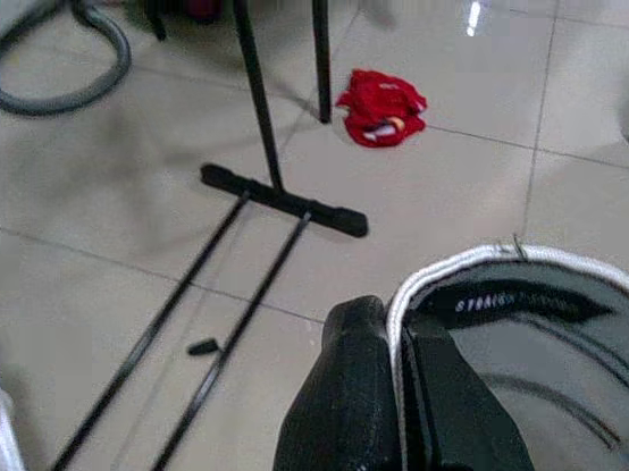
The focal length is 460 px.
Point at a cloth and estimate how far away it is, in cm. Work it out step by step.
Position in the image: (385, 104)
Edge pixels: (339, 99), (425, 124)
Apparent size = sqrt((425 - 339)^2 + (124 - 99)^2) = 90 px
Real size ≈ 22.2 cm
Distance from the camera = focal length * real size / apparent size = 460 * 22.2 / 90 = 113.5 cm
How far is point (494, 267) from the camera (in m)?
0.096
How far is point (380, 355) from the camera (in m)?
0.073
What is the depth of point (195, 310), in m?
0.890
